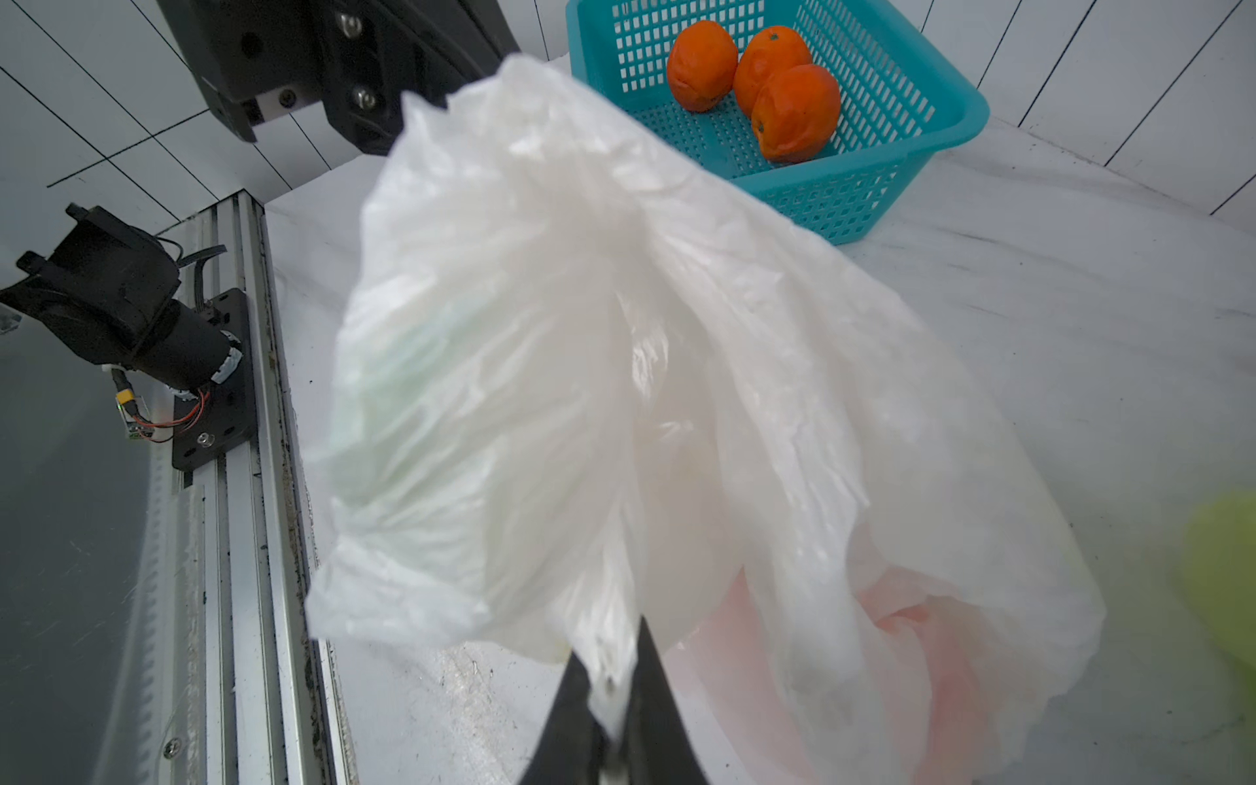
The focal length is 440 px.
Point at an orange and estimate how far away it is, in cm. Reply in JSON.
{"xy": [704, 50], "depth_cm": 45.1}
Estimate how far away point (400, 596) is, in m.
0.06
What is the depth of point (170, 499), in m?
0.37
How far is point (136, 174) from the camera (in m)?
0.53
